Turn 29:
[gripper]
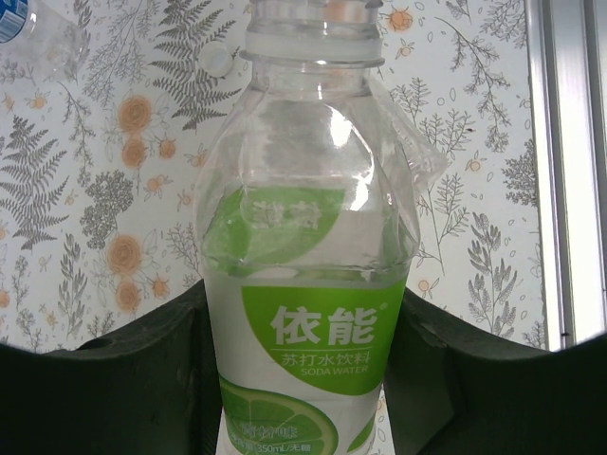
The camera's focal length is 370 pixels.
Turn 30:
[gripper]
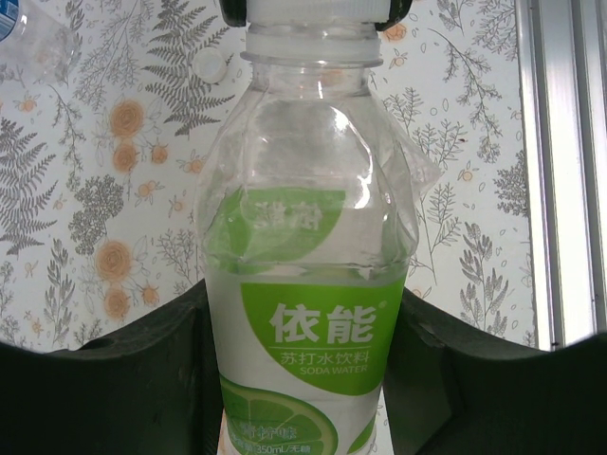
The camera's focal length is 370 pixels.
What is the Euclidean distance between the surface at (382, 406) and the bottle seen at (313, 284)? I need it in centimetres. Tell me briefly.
26.3cm
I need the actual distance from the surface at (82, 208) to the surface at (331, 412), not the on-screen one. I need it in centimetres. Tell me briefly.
My estimate is 37.3cm.
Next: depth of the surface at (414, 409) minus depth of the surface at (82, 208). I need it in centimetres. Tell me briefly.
Around -30.4cm, I think.
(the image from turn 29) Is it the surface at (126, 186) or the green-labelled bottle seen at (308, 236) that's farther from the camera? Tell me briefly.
The surface at (126, 186) is farther.
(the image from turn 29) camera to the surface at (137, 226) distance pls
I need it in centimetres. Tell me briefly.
It's about 37.6cm away.
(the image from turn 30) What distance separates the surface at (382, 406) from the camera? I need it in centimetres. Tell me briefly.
Somewhere near 30.2cm.
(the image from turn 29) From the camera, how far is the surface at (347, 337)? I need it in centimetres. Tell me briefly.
The surface at (347, 337) sits about 9.3cm away.
